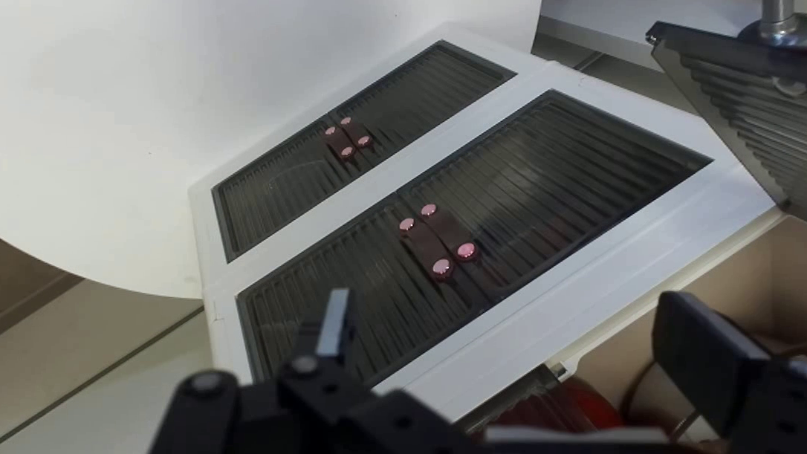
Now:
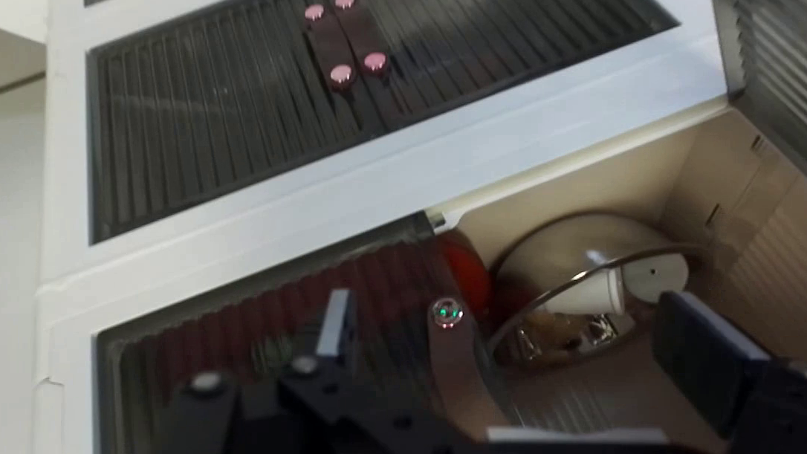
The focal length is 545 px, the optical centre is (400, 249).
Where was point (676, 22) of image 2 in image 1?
[709, 159]
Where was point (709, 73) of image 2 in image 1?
[753, 192]
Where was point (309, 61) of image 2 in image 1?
[411, 262]
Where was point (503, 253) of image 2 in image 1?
[627, 392]
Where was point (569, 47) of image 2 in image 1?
[624, 200]
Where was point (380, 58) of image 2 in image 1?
[470, 246]
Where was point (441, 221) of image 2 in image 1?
[562, 370]
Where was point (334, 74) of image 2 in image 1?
[436, 268]
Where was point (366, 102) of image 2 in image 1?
[468, 284]
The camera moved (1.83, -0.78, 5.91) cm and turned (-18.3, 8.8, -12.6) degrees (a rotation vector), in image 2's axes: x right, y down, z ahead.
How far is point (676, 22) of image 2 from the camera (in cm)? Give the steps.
Match in image 1: (709, 159)
Lens distortion: small
Without the rotation = (709, 159) rotated by (18.3, -8.8, 12.6) degrees = (659, 45)
Shift in y = 45 - 22 = 23 px
Pixels from centre = 45 - 249 = -204 px
Depth = (focal length * move down - pixels from centre * move ahead) / shift = (545 * (-0.78) - (-204) * 5.91) / 23 = (-425.1 - (-1205.64)) / 23 = 780.54 / 23 = 33.9 cm
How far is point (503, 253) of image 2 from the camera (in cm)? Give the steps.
Match in image 1: (627, 392)
Lens distortion: small
Without the rotation = (627, 392) rotated by (18.3, -8.8, 12.6) degrees = (512, 246)
Shift in x = 512 - 503 = 9 px, too small to triangulate
Depth: about 45.3 cm
